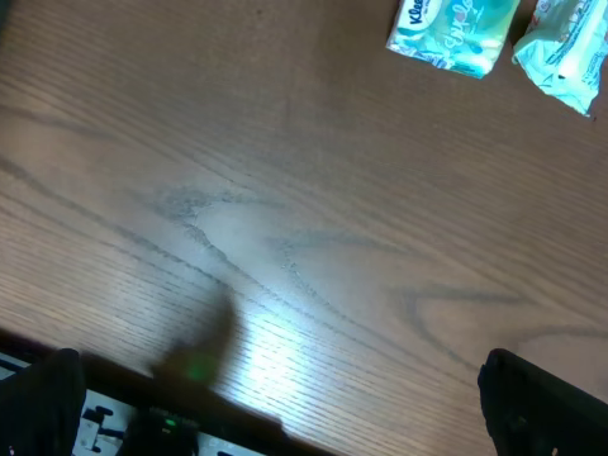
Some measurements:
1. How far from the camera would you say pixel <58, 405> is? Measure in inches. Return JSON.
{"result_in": 3.3}
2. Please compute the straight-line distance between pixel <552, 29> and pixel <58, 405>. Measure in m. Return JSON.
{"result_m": 0.329}
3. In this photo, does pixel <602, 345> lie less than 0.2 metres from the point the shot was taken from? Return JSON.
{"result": false}
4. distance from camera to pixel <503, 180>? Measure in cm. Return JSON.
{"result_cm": 33.3}
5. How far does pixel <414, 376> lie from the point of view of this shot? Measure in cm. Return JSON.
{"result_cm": 36.4}
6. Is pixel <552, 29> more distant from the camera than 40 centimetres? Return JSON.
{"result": false}
